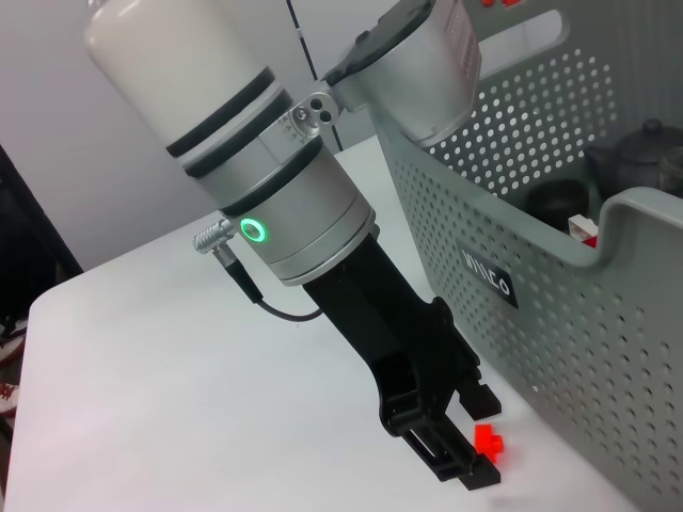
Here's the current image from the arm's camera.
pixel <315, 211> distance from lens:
10 in
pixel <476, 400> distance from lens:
13 in
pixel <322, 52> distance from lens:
34 in
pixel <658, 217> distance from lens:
7 in
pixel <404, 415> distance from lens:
12 in
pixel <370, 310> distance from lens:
11 in
